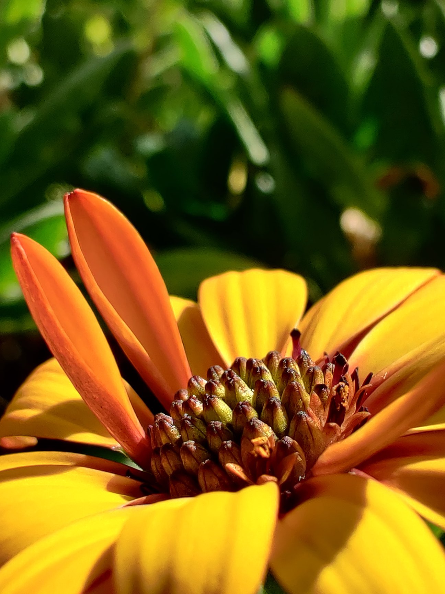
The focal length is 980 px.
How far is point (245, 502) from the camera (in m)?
0.093
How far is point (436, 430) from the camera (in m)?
0.105
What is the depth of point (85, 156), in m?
0.188
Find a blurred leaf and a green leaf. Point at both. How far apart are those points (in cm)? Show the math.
Blurred leaf: pixel (219, 91), depth ≈ 18.3 cm
Green leaf: pixel (328, 155), depth ≈ 16.5 cm
Gap across the image ≈ 2.3 cm
Depth gap = 18.3 − 16.5 = 1.8 cm
Total distance = √(gap across the image² + depth gap²) = √(2.3² + 1.8²) = 2.9 cm
